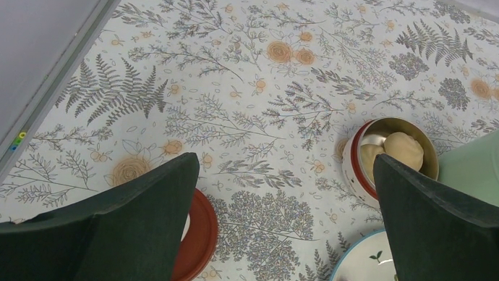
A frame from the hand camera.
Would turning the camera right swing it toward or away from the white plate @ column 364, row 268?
Toward
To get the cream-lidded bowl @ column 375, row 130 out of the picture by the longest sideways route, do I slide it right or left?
Left
